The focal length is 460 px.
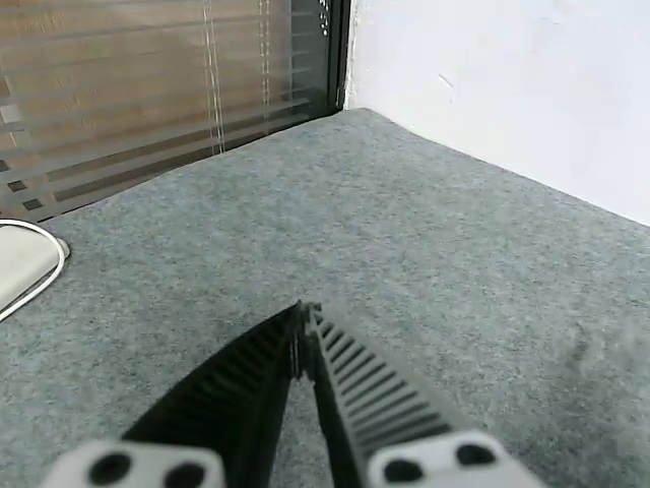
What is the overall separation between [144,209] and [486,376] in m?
0.317

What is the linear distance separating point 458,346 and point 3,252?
0.345 metres

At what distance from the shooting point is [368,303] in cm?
33.4

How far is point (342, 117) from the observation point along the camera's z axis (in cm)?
59.2

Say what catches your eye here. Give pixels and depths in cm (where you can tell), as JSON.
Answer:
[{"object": "white cable", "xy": [62, 261]}, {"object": "white wall", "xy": [507, 81], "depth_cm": 46.7}]

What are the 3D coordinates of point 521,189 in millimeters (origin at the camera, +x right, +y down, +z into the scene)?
(200, -57, 469)

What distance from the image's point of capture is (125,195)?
17.14 inches

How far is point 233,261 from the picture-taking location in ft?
1.199

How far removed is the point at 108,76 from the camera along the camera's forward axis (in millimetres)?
432

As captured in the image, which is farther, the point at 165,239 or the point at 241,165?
the point at 241,165

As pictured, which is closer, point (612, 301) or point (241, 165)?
point (612, 301)

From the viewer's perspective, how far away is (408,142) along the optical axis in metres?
0.547

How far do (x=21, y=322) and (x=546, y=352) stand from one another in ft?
1.152

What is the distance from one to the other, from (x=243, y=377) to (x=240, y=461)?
24 millimetres

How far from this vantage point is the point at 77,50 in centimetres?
40.4

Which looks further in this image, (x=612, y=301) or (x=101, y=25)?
(x=101, y=25)

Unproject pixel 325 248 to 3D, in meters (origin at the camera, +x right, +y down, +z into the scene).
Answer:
(0.000, 0.003, 0.384)

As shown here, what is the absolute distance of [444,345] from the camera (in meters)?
0.305
